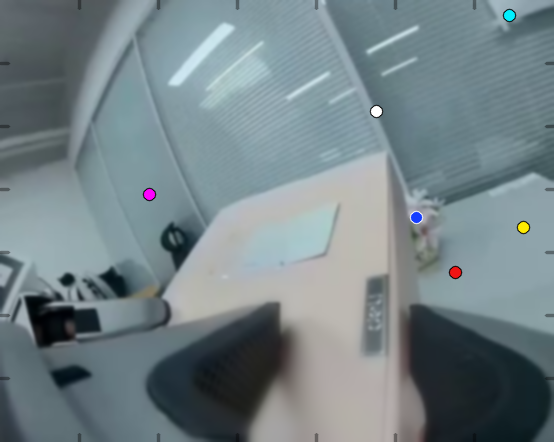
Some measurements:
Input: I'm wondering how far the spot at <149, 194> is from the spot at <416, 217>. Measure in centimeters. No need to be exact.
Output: 174 centimetres.
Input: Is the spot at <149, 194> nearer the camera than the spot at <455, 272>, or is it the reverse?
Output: The spot at <455, 272>.
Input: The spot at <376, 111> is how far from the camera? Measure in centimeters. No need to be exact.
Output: 70 centimetres.
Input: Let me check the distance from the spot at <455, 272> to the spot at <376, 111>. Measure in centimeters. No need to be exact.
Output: 59 centimetres.
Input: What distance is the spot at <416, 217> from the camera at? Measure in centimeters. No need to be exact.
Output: 39 centimetres.
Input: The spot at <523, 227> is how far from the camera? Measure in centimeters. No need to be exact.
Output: 33 centimetres.
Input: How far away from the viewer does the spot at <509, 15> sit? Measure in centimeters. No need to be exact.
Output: 31 centimetres.
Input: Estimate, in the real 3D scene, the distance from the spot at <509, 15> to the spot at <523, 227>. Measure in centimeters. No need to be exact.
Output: 67 centimetres.
